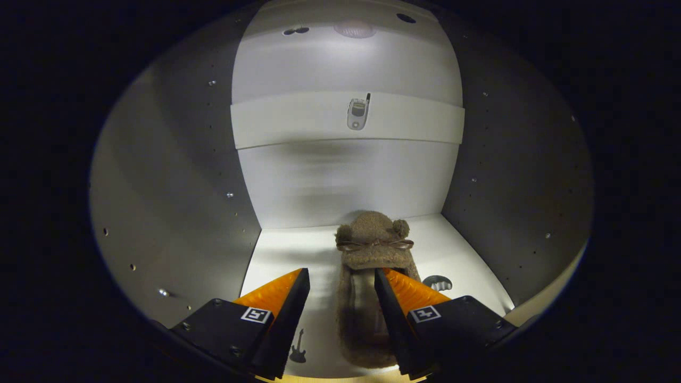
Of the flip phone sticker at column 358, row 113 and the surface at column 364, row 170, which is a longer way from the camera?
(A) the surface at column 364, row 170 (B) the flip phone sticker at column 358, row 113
(A)

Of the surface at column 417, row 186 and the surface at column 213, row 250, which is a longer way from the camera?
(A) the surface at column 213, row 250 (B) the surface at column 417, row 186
(B)

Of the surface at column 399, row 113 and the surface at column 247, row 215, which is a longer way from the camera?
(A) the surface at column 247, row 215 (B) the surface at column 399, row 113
(A)

